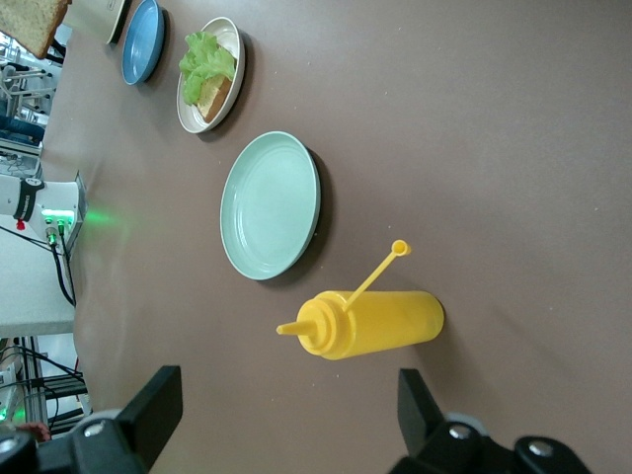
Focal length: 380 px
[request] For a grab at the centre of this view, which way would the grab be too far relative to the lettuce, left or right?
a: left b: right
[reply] b: right
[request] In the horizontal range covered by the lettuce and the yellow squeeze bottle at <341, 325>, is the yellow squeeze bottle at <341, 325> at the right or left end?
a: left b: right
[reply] b: right
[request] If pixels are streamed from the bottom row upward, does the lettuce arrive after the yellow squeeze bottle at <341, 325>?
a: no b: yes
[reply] b: yes
